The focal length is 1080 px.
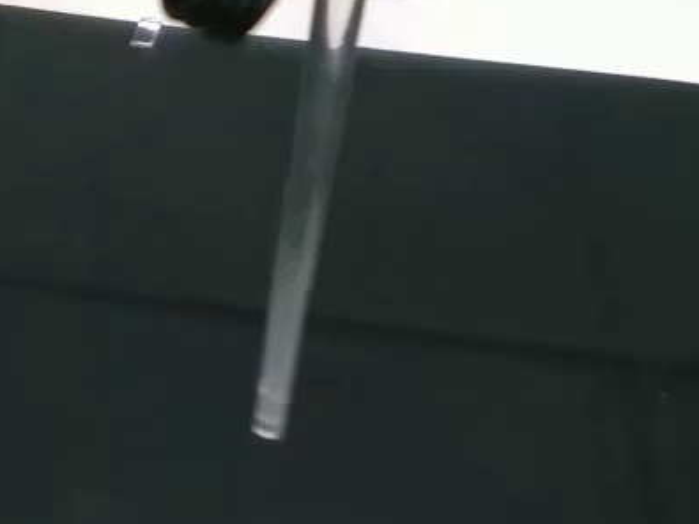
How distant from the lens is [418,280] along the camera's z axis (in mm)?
682

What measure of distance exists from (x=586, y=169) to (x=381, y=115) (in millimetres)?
157

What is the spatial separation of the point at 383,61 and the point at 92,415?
17.46 inches

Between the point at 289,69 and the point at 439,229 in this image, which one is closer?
the point at 439,229

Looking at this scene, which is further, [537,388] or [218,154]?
[218,154]

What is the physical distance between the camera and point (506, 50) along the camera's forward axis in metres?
2.30

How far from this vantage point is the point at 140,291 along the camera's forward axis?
0.64 metres

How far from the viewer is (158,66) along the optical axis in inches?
33.32

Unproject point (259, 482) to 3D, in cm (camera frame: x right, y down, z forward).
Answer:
(-4.6, 11.2, 54.4)

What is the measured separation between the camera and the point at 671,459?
59.1cm

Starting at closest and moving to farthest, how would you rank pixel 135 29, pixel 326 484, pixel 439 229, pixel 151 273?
pixel 326 484
pixel 151 273
pixel 439 229
pixel 135 29

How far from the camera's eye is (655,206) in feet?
2.54

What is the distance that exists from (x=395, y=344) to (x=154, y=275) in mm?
153

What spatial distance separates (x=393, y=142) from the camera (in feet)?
2.63

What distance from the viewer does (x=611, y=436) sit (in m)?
0.60

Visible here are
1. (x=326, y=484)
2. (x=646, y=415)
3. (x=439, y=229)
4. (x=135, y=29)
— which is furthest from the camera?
(x=135, y=29)

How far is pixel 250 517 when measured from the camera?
0.53 metres

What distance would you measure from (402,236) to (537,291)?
94 mm

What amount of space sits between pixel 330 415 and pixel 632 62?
1.90 m

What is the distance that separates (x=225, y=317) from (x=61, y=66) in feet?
1.01

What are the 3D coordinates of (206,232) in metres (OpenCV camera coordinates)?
(-0.093, -0.019, 0.693)

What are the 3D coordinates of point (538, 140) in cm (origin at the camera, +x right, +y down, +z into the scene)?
(14.2, -9.1, 82.5)

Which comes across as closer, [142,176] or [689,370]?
[689,370]
